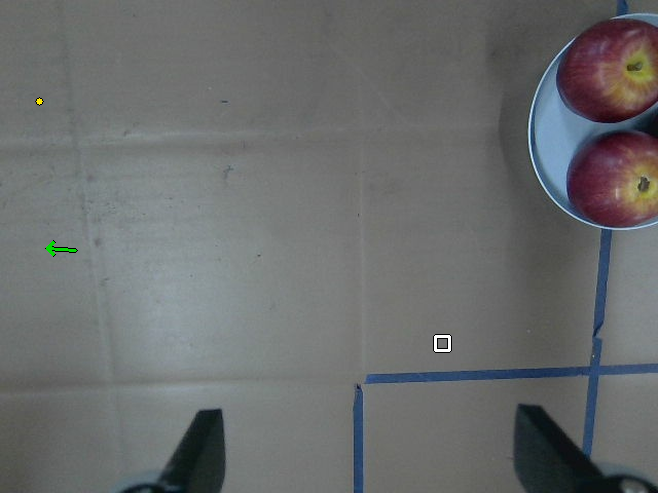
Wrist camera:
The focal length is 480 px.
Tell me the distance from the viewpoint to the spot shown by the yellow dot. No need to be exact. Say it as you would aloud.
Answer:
forty-one centimetres
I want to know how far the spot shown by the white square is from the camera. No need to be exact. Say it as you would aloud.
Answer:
forty-six centimetres
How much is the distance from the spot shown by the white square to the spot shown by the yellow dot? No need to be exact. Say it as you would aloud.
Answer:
forty-three centimetres
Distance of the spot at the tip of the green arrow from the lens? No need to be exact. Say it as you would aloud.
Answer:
forty-four centimetres
